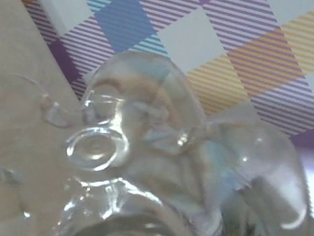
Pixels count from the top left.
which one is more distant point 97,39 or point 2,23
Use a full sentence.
Measured from the camera, the farther of point 97,39 and point 2,23 is point 97,39.
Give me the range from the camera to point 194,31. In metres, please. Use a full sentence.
The camera sees point 194,31 at a depth of 0.628 metres.
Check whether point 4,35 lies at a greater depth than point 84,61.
No
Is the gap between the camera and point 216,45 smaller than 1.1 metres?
Yes
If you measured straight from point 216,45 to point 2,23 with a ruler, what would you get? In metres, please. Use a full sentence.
Point 2,23 lies at a distance from point 216,45 of about 0.351 metres.
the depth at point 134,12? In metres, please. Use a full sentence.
Looking through the camera, point 134,12 is about 0.640 metres away.
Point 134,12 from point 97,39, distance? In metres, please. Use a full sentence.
Taking depth into account, point 134,12 and point 97,39 are 0.087 metres apart.
